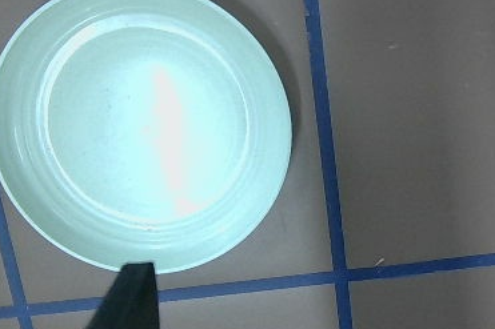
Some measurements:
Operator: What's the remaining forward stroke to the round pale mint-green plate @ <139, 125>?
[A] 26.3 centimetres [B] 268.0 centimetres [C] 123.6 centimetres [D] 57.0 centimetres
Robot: [A] 26.3 centimetres
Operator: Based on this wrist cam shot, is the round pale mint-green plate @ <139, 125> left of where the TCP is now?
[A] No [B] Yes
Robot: [B] Yes
